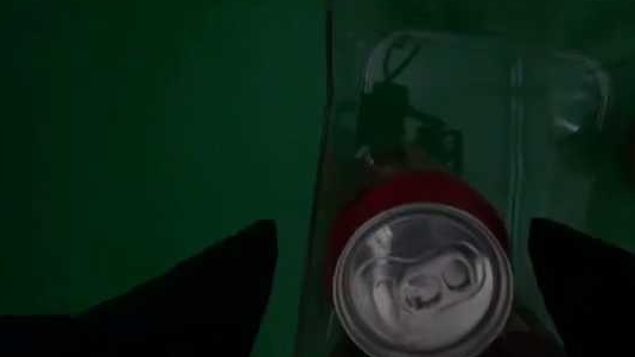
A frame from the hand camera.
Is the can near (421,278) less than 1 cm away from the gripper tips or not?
No.

